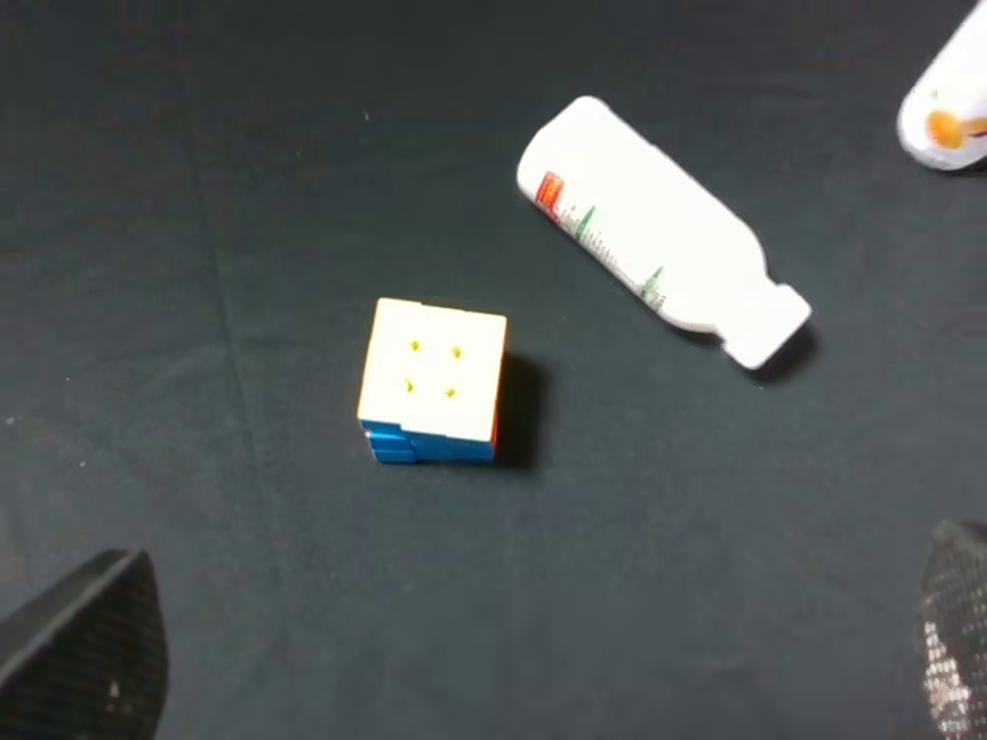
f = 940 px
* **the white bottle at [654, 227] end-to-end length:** 149 mm
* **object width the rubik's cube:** 56 mm
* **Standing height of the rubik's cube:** 60 mm
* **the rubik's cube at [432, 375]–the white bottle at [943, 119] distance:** 290 mm
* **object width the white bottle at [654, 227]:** 55 mm
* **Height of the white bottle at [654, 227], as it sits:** 51 mm
